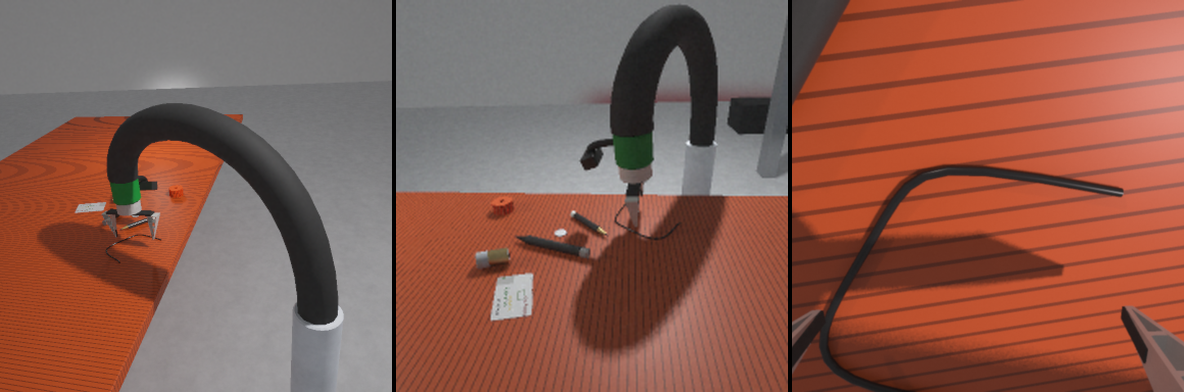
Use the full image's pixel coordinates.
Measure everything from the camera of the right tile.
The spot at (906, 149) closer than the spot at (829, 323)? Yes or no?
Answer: yes
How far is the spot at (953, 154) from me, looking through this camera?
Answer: about 4.6 inches
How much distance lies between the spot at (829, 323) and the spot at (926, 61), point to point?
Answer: about 4.2 inches
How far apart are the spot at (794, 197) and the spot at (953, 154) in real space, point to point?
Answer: about 2.2 inches
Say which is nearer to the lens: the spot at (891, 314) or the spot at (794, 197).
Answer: the spot at (794, 197)
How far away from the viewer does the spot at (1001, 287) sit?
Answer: about 5.5 inches
